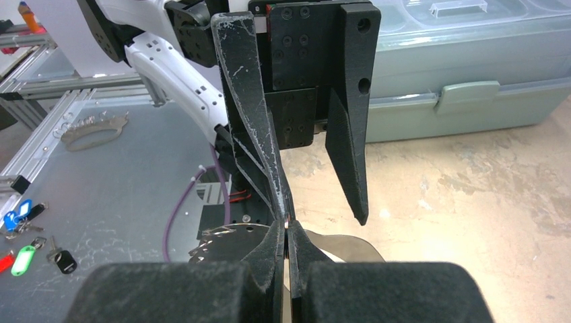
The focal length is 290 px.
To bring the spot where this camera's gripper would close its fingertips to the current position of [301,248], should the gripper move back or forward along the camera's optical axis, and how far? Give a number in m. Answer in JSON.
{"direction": "back", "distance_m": 0.051}

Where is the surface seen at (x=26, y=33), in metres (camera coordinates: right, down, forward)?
(-1.036, -0.516, 1.135)

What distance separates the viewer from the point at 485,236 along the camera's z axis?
442mm

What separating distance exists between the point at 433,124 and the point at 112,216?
60.9cm

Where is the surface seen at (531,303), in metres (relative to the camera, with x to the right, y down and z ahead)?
(0.316, 0.181, 0.380)

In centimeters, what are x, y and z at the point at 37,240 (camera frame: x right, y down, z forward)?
(-44.1, 13.1, 50.2)

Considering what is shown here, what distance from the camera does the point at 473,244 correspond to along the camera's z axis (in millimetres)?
435

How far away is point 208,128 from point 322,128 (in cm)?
26.1

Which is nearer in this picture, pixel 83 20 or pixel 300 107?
pixel 300 107

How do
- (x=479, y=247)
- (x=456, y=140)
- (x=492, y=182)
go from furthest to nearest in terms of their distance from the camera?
(x=456, y=140) > (x=492, y=182) > (x=479, y=247)

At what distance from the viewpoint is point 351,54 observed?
6.43 inches

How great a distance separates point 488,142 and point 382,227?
0.942 feet

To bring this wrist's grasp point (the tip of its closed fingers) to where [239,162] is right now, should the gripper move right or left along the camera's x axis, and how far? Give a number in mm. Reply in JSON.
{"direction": "left", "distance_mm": 35}

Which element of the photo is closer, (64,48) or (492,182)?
(492,182)

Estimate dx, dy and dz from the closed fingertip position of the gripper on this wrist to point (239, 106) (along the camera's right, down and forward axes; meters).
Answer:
(-0.026, -0.058, 0.011)

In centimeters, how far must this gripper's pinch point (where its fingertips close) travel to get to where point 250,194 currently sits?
37.8

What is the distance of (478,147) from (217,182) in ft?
1.639

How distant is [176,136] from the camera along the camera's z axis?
0.642 meters

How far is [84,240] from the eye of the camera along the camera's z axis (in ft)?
1.628

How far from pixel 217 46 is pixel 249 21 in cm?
2.0

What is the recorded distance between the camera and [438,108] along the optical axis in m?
0.492

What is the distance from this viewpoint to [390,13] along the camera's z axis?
48.2 cm

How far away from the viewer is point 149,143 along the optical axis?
636mm

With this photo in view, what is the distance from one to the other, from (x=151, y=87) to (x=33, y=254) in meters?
0.405

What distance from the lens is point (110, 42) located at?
1.375 ft

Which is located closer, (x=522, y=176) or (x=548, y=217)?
(x=548, y=217)

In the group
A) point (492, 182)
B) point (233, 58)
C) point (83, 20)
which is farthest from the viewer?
point (83, 20)
